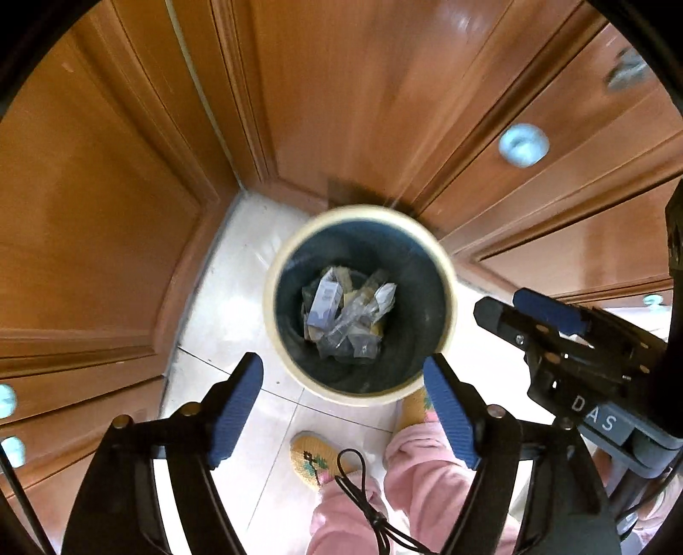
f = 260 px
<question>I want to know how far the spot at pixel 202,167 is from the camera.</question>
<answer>That's 30.6 cm.</answer>
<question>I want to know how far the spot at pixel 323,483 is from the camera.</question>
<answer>That's 40.4 cm.</answer>
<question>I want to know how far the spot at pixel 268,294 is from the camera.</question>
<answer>That's 28.0 cm.</answer>
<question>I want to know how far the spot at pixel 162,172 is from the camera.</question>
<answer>That's 23.3 cm.</answer>
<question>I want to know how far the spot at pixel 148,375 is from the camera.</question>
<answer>That's 34.5 cm.</answer>
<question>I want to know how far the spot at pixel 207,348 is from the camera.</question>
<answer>That's 47.1 cm.</answer>
